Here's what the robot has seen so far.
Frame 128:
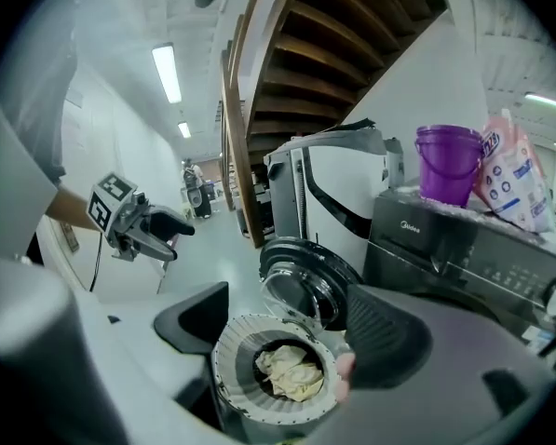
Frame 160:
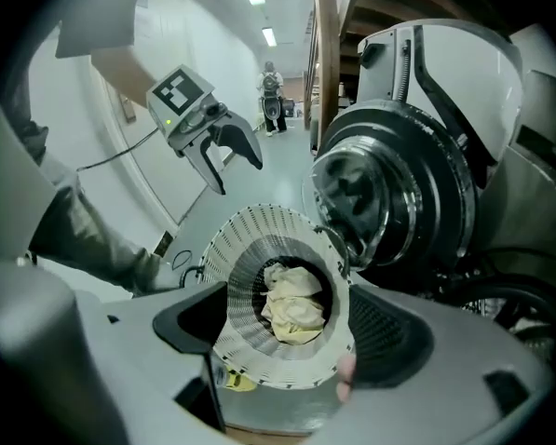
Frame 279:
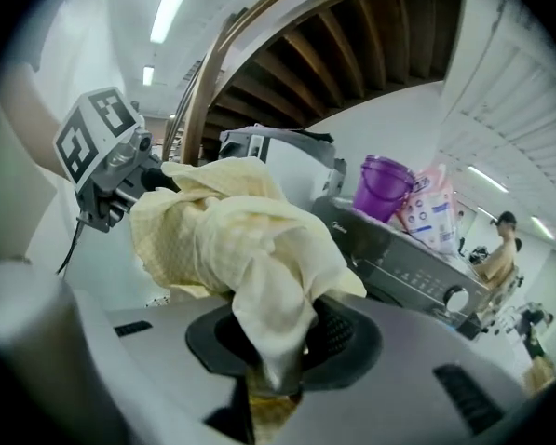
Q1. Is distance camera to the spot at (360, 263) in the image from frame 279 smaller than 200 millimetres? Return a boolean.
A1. False

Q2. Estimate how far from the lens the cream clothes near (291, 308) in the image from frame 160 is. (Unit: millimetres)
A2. Its depth is about 439 millimetres.

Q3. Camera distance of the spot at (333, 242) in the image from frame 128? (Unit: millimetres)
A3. Roughly 639 millimetres.

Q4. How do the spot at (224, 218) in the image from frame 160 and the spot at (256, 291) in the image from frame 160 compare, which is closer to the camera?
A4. The spot at (256, 291) in the image from frame 160 is the nearer one.

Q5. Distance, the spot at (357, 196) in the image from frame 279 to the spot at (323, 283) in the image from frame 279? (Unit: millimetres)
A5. Around 409 millimetres, point to point.

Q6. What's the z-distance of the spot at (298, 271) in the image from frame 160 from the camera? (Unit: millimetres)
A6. The camera is 543 millimetres from the spot at (298, 271) in the image from frame 160.

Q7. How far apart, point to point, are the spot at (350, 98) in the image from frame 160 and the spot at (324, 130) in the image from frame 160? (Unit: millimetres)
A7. About 589 millimetres, straight-line.

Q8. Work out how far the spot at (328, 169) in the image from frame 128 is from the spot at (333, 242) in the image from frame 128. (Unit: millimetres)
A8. About 338 millimetres.

